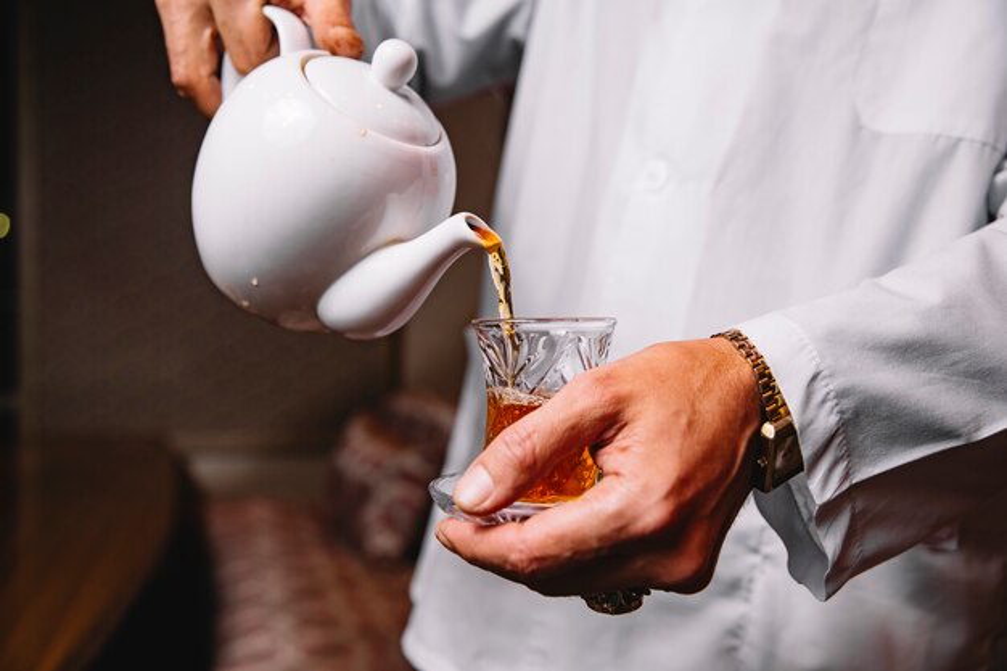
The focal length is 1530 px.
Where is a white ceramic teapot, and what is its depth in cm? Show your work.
Pixel: (328, 190)
Edge pixels: (283, 10), (364, 335)
Span in the image = √((364 - 283)² + (335 - 10)²) = 335 px
Real span ≈ 15.5 cm
Depth = focal length · real span / span in the image = 1530 · 15.5 / 335 = 70.8 cm
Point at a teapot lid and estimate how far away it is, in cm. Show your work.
Pixel: (377, 94)
Edge pixels: (312, 58), (439, 129)
Span in the image = √((439 - 312)² + (129 - 58)²) = 145 px
Real span ≈ 6.8 cm
Depth = focal length · real span / span in the image = 1530 · 6.8 / 145 = 71.8 cm
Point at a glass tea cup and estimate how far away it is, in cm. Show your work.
Pixel: (526, 390)
Edge pixels: (507, 520), (550, 317)
Span in the image = √((550 - 507)² + (520 - 317)²) = 208 px
Real span ≈ 9.3 cm
Depth = focal length · real span / span in the image = 1530 · 9.3 / 208 = 68.4 cm
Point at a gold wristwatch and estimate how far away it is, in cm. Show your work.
Pixel: (772, 425)
Edge pixels: (735, 329), (784, 481)
Span in the image = √((784 - 735)² + (481 - 329)²) = 160 px
Real span ≈ 6.8 cm
Depth = focal length · real span / span in the image = 1530 · 6.8 / 160 = 65.0 cm
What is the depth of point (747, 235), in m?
0.814
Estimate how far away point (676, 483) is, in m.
0.604
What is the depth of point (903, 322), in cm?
67.8
